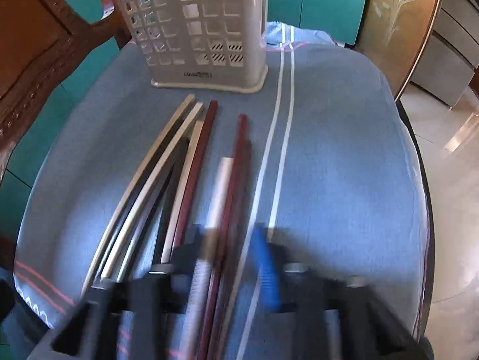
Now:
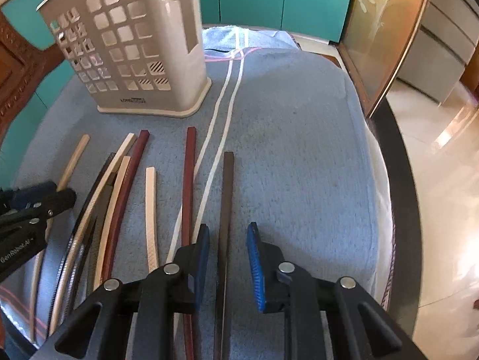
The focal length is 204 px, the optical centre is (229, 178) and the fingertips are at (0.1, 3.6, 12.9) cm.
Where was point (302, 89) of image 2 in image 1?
[349, 79]
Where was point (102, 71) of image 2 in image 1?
[171, 43]
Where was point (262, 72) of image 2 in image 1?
[313, 63]
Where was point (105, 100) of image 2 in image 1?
[165, 73]
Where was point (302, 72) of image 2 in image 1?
[346, 66]
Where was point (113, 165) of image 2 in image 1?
[182, 130]
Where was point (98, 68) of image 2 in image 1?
[168, 39]
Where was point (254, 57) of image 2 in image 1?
[303, 50]
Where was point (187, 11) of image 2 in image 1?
[263, 0]
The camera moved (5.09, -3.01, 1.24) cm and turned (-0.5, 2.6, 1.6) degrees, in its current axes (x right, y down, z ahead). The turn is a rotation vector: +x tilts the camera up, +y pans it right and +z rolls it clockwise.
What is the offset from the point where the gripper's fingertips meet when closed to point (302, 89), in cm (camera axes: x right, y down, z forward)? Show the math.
In image 1: (349, 79)
Lens distortion: too large to triangulate
Depth ≈ 16.5 cm
Right of the camera ≈ 6.7 cm
Down from the camera ≈ -8.1 cm
Offset = (right, down, depth) - fingertips = (6.7, -8.1, 16.5) - (0.1, 3.6, 12.9) = (6.6, -11.7, 3.6) cm
Between the fingers? no
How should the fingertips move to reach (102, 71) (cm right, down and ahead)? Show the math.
In image 1: (171, 43)
Lens distortion: too large to triangulate
Depth ≈ 14.0 cm
Right of the camera ≈ -11.7 cm
Down from the camera ≈ -9.8 cm
Offset = (right, down, depth) - fingertips = (-11.7, -9.8, 14.0) - (0.1, 3.6, 12.9) = (-11.8, -13.4, 1.1) cm
Between the fingers? no
